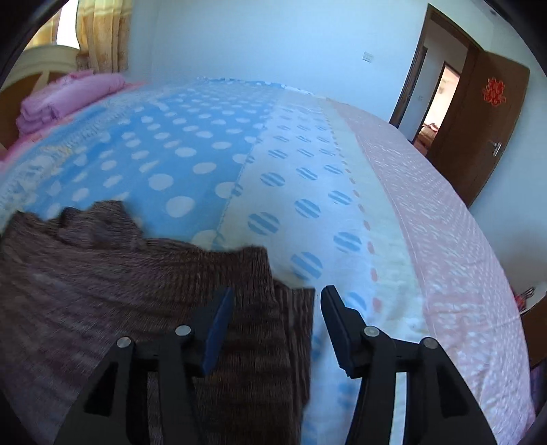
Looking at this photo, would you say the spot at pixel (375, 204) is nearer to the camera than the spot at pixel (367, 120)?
yes
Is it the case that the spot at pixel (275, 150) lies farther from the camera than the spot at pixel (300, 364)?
yes
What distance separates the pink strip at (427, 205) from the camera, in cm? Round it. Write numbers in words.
thirty-two centimetres
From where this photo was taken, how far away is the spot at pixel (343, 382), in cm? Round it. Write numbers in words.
twelve centimetres
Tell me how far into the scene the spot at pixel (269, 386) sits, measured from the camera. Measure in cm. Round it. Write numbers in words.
ten centimetres
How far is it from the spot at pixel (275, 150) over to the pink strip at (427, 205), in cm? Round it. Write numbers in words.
thirty centimetres
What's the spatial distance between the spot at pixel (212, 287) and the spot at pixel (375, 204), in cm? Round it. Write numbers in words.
twenty-five centimetres
